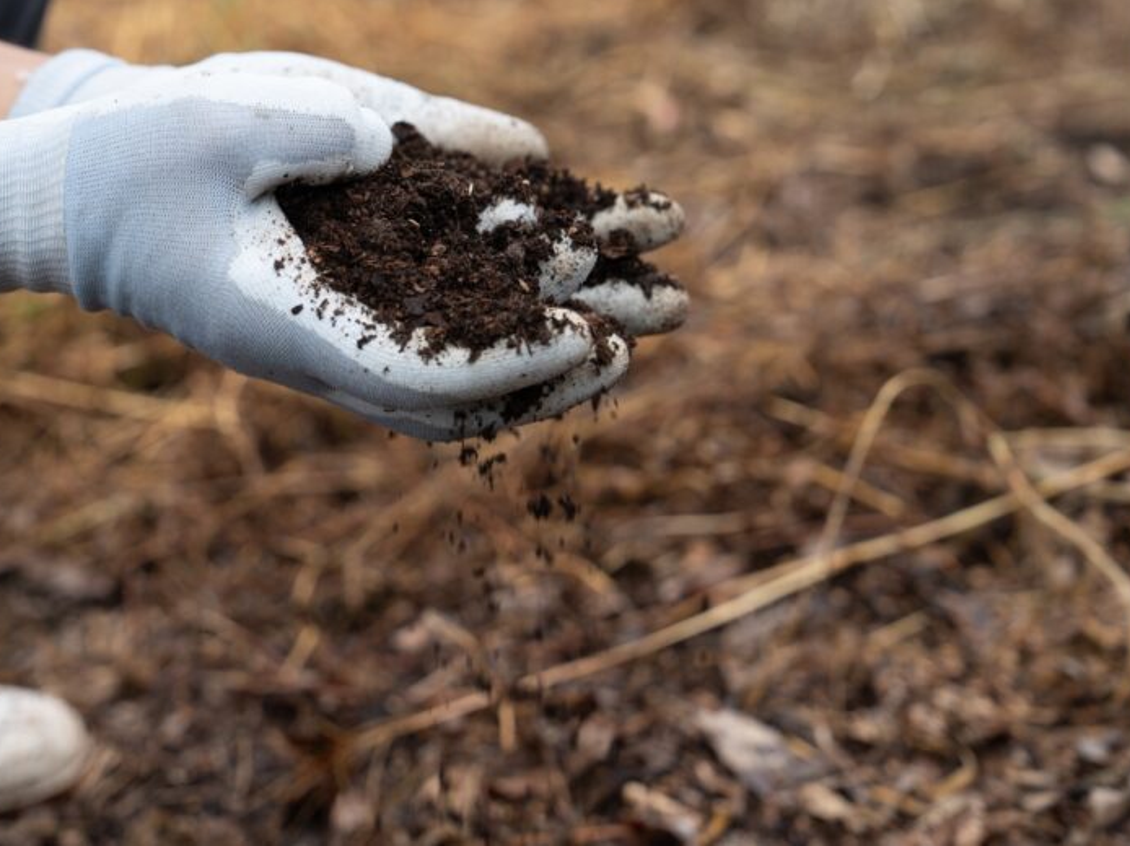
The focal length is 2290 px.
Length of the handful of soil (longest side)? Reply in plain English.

I'd say 109 millimetres.

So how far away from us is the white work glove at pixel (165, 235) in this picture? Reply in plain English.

It's about 634 millimetres away.

